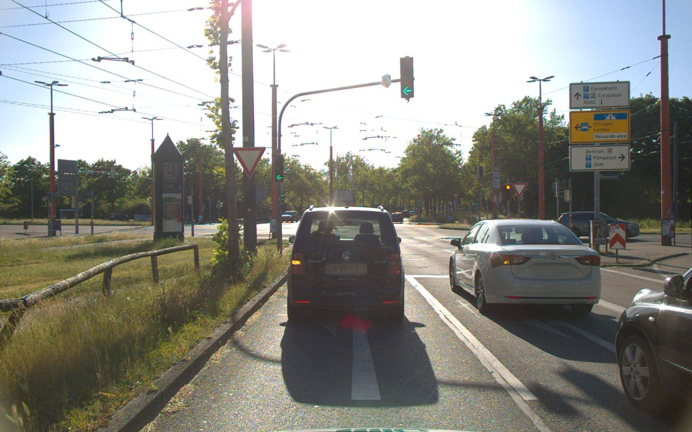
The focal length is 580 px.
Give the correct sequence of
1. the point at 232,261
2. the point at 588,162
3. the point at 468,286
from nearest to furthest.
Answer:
the point at 468,286
the point at 232,261
the point at 588,162

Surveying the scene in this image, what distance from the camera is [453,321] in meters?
8.45

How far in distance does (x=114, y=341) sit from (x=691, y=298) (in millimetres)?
5219

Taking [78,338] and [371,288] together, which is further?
[371,288]

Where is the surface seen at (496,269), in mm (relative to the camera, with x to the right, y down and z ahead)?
(2179, 818, 8752)

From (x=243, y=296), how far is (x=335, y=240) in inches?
69.9

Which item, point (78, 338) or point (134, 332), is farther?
point (134, 332)

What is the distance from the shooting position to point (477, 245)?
33.1 feet

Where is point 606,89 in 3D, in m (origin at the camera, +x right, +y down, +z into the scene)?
(9.72, -4.51, 22.25)

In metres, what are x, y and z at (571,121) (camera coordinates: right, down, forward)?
(8.49, -3.34, 22.48)

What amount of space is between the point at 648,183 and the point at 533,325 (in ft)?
215

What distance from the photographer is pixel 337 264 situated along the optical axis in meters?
8.07

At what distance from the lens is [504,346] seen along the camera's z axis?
6.91 meters

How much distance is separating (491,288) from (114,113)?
1782 cm

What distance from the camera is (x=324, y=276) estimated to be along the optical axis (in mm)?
7990

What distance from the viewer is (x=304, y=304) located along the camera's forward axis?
313 inches

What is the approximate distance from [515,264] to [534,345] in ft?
5.90

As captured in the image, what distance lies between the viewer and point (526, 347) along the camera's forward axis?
6.78 metres

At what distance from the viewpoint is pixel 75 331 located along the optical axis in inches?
212

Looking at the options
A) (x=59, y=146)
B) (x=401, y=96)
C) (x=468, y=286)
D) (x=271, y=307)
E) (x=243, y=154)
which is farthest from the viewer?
(x=59, y=146)

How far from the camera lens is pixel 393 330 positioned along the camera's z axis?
7.80 m

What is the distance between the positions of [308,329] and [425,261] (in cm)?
1194

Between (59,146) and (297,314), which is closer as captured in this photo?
(297,314)
